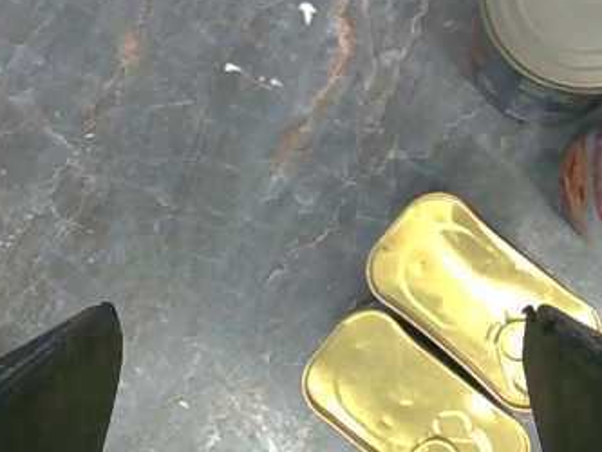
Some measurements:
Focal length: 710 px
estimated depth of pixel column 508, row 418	11.6 inches
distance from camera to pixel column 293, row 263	14.3 inches
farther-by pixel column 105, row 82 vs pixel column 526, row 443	3.5 inches
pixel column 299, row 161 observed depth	14.2 inches
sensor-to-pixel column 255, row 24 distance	14.3 inches
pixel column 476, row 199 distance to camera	13.5 inches
